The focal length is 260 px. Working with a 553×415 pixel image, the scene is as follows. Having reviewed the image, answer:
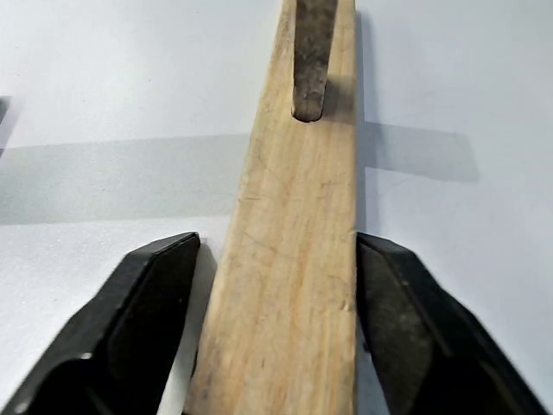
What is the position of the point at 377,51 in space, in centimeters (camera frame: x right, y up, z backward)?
(5.8, 9.6, -14.7)

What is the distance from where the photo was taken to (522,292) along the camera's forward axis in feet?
0.31

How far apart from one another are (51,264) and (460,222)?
0.16 metres

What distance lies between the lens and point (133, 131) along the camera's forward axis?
0.417ft

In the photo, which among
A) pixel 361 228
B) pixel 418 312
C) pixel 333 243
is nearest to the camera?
pixel 418 312

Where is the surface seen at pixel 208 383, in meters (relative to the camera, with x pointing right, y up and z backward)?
(-0.017, -0.041, -0.067)

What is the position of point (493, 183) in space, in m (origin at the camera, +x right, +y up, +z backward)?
(0.094, 0.017, -0.112)

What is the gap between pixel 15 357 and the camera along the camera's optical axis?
0.286ft

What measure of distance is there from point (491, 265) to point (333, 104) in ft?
0.28

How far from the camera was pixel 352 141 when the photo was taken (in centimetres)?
9.9

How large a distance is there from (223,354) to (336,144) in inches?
3.14

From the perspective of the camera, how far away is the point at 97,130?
0.420 feet

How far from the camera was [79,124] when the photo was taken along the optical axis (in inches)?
5.11

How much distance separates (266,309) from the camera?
7.4 centimetres

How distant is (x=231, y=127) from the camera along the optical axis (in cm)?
12.7

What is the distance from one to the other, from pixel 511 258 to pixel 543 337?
0.03m

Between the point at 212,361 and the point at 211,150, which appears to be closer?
the point at 212,361

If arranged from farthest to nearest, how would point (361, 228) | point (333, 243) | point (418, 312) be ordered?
point (361, 228) → point (333, 243) → point (418, 312)

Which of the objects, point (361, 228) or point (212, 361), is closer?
point (212, 361)

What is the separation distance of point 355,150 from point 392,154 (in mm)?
31

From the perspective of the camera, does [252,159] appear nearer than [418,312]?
No

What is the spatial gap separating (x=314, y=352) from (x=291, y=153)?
66 millimetres

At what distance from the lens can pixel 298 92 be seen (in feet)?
0.31
